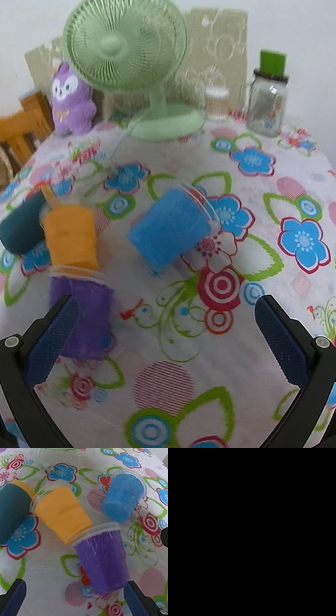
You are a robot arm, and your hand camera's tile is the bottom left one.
> For a two-finger grasp, how wide is the purple cup at x=101, y=559?
56 mm
> I'm trying to tell which is farther from the camera, the purple cup at x=101, y=559 or the dark teal cylinder at x=4, y=513.
the dark teal cylinder
